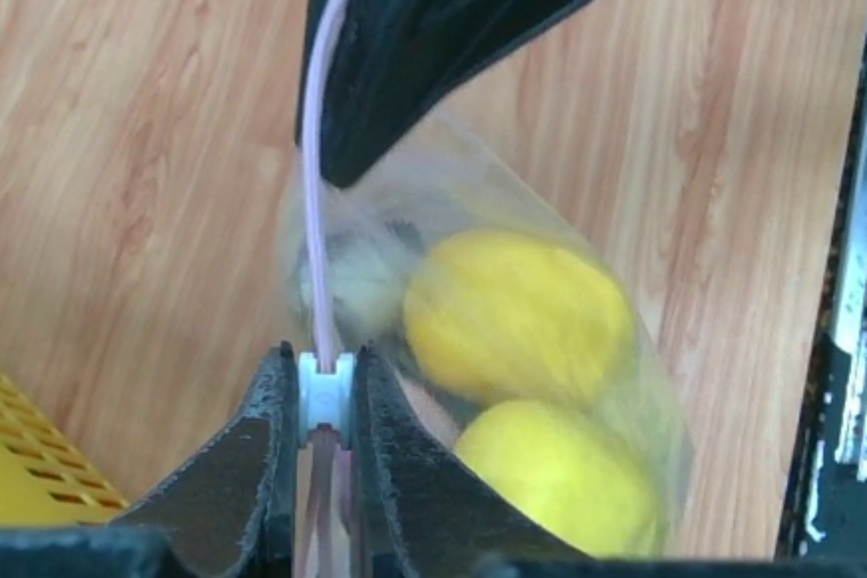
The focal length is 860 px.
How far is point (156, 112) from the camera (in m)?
0.520
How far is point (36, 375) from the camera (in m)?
0.492
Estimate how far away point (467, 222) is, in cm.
25.5
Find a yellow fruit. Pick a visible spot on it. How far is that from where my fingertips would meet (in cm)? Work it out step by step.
Where the fingertips would meet: at (330, 368), depth ≈ 14.9 cm
Yellow fruit: at (519, 313), depth ≈ 23.8 cm
Forward = object depth − fingertip depth = 23.8 − 14.9 = 8.9 cm
Right of the fingertips ≈ 5.1 cm
Down from the fingertips ≈ -0.5 cm
Total distance = √(forward² + right² + down²) = √(8.9² + 5.1² + (-0.5)²) = 10.3 cm
